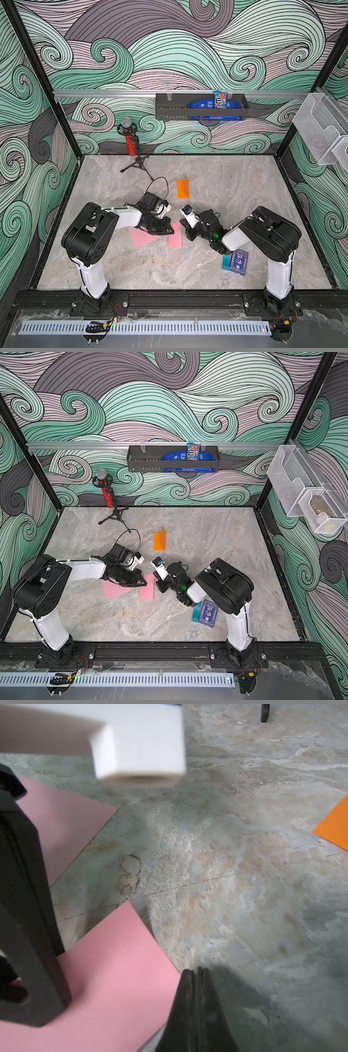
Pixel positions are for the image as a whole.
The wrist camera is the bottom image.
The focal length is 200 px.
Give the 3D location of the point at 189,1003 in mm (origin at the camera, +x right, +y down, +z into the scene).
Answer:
(7, 45, 76)

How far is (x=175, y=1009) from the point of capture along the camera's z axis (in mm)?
74

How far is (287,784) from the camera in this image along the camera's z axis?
0.166 m

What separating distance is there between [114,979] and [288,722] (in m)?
0.306

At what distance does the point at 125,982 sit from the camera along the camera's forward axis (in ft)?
0.325

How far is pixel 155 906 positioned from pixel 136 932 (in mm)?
18

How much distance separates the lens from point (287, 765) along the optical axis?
0.181 metres

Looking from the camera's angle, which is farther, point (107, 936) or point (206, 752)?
point (206, 752)

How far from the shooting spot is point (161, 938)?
0.111 metres

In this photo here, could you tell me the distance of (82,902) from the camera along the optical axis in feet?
0.422

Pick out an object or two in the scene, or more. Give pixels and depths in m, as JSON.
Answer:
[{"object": "paper", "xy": [114, 974], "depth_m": 0.101}]

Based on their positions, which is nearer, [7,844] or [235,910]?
[7,844]

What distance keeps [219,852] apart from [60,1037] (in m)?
0.125

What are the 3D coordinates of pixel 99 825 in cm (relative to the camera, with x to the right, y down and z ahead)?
(-5.8, -3.9, 16.3)

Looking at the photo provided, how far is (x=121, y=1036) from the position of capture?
3.55 inches

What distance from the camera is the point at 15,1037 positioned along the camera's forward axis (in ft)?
0.314

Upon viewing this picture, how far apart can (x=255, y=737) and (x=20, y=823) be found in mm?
240

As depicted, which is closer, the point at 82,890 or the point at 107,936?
the point at 107,936
